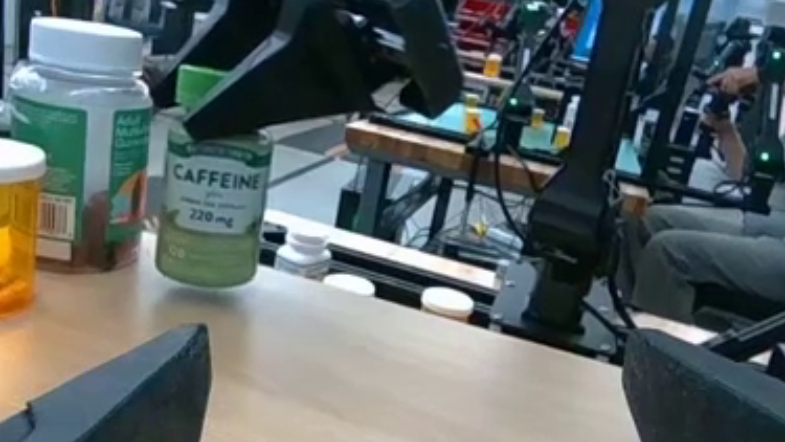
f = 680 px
viewer distance to the green-capped caffeine bottle at <212, 193>: 30.9 cm
the green-capped caffeine bottle at <212, 193> horizontal offset from tool tip: Left: 8.3 cm
